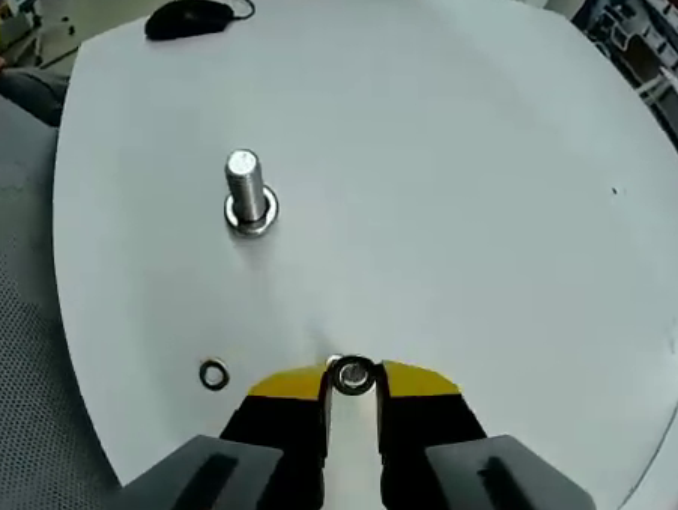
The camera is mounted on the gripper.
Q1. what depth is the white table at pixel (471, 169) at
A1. 10.3 in

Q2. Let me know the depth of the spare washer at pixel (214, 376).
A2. 6.9 in

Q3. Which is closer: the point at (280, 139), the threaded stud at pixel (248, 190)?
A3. the threaded stud at pixel (248, 190)

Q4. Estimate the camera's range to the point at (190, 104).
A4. 9.5 in

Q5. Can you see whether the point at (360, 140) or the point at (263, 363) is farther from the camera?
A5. the point at (360, 140)

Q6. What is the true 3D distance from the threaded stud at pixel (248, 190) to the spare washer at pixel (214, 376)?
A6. 4.5 in

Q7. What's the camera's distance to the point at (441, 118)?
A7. 11.0 in

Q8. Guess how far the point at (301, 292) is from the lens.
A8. 8.0 in

